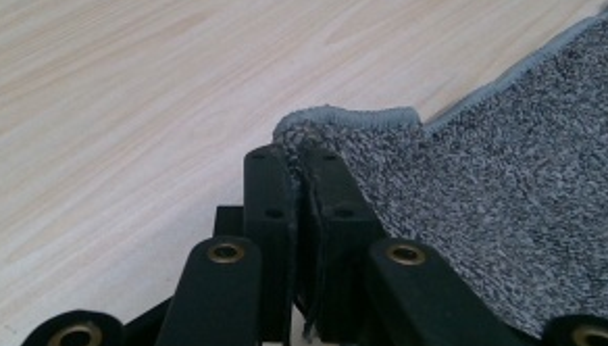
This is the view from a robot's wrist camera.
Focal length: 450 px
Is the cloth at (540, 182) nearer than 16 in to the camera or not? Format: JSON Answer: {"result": true}
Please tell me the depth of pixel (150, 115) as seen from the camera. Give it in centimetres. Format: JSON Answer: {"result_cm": 21.0}
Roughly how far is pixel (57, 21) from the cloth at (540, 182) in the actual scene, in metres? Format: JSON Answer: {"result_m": 0.253}
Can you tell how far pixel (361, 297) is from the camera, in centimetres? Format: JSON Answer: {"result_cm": 8.4}
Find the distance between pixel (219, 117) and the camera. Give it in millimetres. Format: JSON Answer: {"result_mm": 212}
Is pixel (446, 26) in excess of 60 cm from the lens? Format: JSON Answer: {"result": false}
